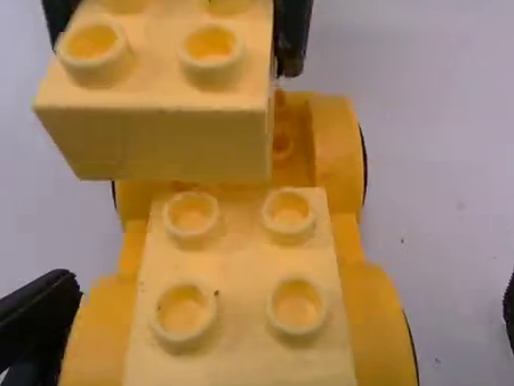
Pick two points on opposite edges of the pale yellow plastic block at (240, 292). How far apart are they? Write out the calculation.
Real size ~ 3.2 cm
Endpoints: (137, 292), (342, 292)
Size in pixels = 342 - 137 = 205 px
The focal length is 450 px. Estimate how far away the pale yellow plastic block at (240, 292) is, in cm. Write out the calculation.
Distance from the camera = focal length * real size / size in pixels = 450 * 3.2 / 205 = 7.0 cm
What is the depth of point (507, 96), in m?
0.165
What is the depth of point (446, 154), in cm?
14.4
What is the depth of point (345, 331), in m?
0.066
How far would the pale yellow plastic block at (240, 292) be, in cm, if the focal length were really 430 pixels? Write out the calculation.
Distance from the camera = focal length * real size / size in pixels = 430 * 3.2 / 205 = 6.7 cm
